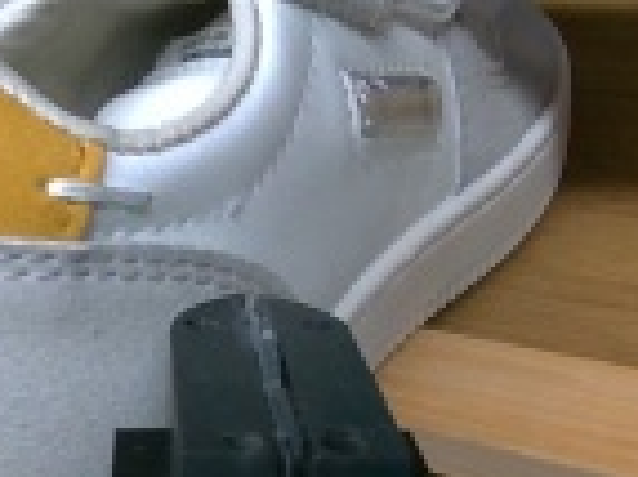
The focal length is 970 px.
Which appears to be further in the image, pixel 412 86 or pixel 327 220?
pixel 412 86

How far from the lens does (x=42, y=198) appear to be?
106 mm

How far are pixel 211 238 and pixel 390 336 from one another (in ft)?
0.194

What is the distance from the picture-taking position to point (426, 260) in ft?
0.491

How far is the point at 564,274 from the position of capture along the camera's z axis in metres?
0.172

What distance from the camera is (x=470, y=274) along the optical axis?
165 mm

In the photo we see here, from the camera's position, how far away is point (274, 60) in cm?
12.1

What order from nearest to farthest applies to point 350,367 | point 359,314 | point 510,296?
point 350,367 → point 359,314 → point 510,296

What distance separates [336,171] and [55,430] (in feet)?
0.154

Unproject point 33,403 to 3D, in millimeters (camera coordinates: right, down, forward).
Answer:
(-29, 17, 95)

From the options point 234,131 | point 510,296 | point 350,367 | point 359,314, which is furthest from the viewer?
point 510,296

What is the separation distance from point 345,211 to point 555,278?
59mm

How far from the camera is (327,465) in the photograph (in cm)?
7.3

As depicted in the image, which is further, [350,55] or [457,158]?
[457,158]

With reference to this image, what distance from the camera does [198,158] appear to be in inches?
4.14

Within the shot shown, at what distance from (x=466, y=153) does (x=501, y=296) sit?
1.09 inches

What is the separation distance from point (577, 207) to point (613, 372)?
0.048 meters

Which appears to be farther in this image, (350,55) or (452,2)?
(452,2)

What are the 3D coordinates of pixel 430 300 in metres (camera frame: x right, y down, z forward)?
(0.017, 0.010, 0.157)

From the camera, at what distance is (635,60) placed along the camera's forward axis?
227mm

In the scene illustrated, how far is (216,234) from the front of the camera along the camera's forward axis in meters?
0.098

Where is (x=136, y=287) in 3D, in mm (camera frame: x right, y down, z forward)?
(-18, 5, 94)
